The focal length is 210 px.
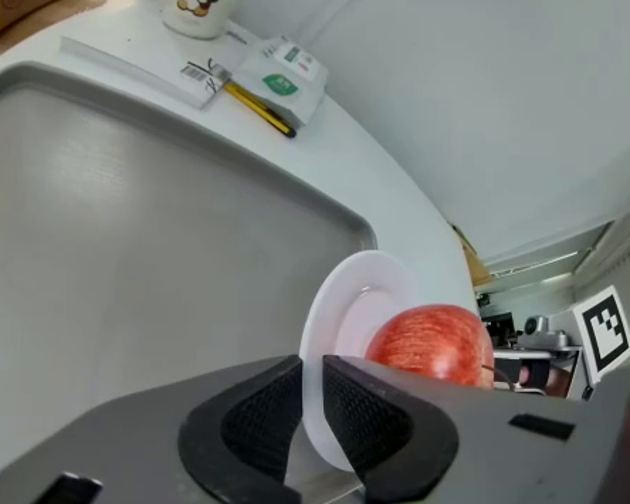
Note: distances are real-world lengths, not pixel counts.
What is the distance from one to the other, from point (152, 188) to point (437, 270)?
54.1cm

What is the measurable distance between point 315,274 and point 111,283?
0.152 m

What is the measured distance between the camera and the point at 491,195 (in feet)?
2.588

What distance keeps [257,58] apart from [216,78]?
0.052 m

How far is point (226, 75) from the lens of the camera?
197 mm

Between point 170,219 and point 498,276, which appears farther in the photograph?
point 498,276

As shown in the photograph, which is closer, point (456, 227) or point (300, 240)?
point (300, 240)

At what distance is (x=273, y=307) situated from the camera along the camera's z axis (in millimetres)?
155

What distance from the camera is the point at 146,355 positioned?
0.302 feet

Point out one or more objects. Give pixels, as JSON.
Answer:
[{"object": "apple", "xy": [430, 344]}]

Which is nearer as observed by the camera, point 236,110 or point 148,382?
point 148,382

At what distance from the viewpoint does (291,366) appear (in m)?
0.092

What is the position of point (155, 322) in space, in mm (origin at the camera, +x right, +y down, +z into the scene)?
(-91, 40, 101)

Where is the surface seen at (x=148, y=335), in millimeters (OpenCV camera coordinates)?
(-93, 47, 96)

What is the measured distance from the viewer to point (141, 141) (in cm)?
11.7

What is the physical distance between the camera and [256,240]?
0.161 metres

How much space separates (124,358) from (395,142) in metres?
0.720

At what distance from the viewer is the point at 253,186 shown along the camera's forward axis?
0.172m
